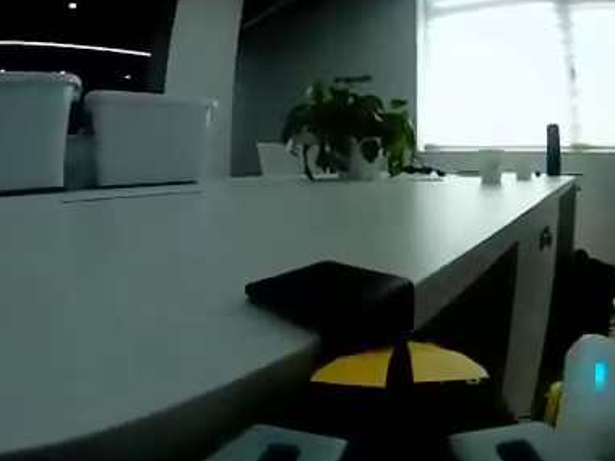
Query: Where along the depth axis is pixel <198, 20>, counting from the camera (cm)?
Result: 266.7 centimeters.
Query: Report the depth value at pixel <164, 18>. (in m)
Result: The camera is 2.708 meters from pixel <164, 18>.
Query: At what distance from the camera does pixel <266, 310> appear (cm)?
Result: It's roughly 13.4 centimeters from the lens.
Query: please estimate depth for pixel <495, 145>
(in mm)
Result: Estimated at 2043 millimeters.
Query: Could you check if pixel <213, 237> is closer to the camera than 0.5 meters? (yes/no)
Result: yes
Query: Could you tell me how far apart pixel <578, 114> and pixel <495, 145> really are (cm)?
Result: approx 63.7 centimeters
